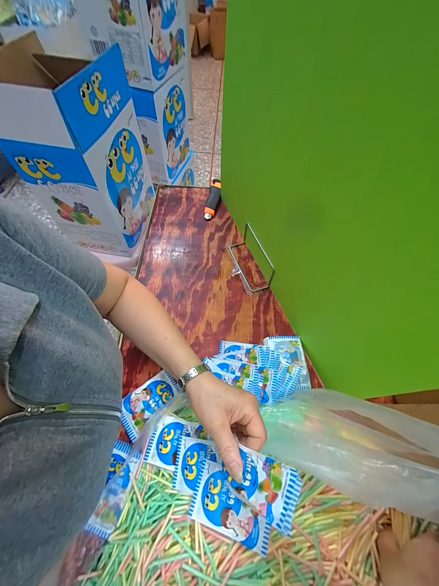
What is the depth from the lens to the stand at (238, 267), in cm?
55.3
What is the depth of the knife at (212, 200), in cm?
69.2
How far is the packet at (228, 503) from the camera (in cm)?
30.7
